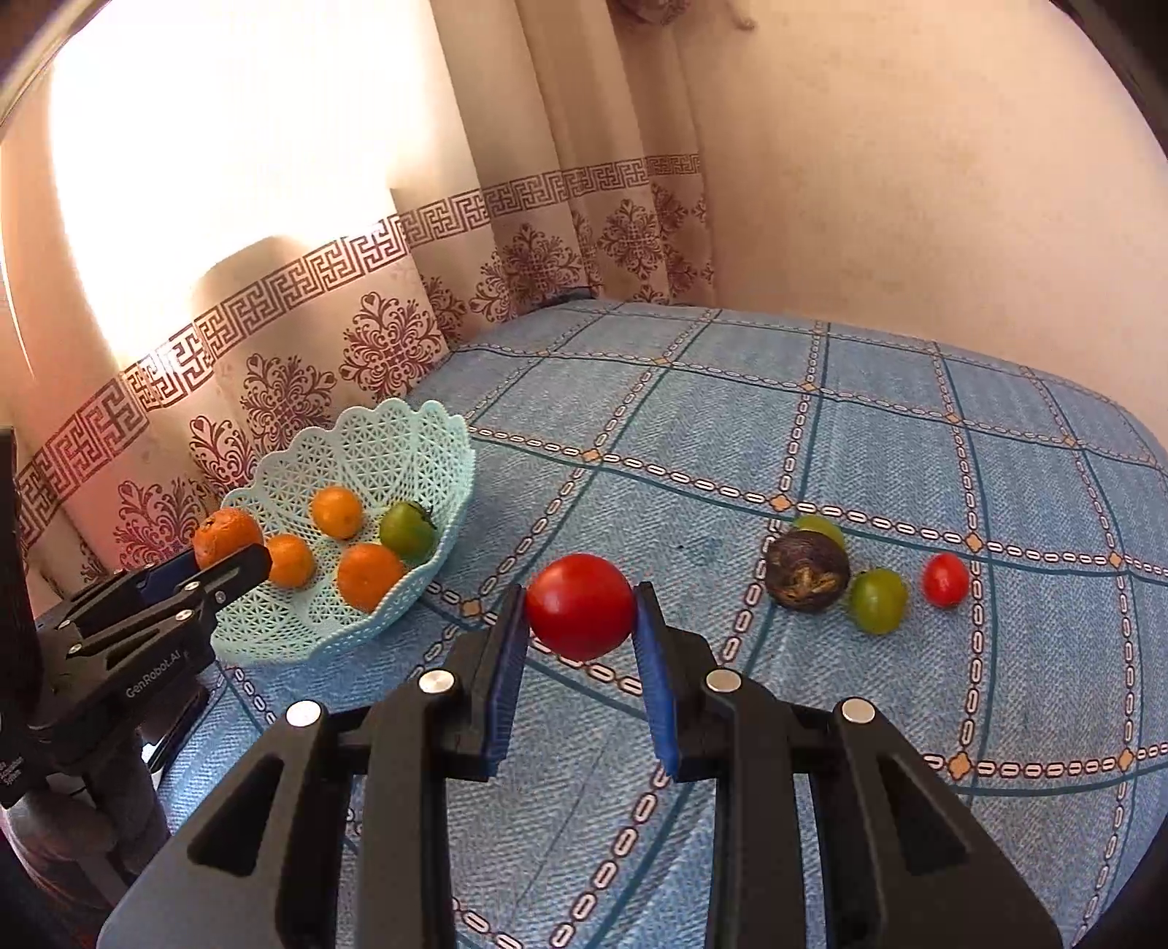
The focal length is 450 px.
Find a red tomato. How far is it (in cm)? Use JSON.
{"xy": [582, 611], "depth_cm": 10.7}
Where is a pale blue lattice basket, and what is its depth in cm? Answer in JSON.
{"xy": [391, 452], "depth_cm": 31.3}
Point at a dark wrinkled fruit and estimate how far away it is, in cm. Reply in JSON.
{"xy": [809, 571], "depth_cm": 17.3}
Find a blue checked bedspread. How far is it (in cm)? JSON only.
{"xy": [658, 439], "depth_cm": 29.7}
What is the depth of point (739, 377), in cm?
34.1
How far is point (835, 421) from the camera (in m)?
0.278
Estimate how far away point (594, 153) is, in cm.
58.3
